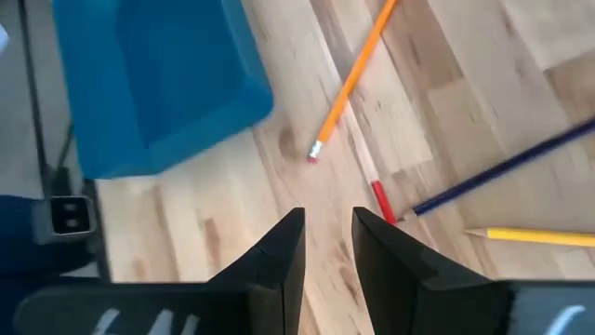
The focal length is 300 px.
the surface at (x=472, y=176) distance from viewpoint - 0.222 m
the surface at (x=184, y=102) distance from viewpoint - 0.329 m
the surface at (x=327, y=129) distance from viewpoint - 0.263 m
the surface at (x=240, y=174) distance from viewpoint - 0.294 m
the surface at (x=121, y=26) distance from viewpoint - 0.379 m
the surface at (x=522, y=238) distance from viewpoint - 0.205 m
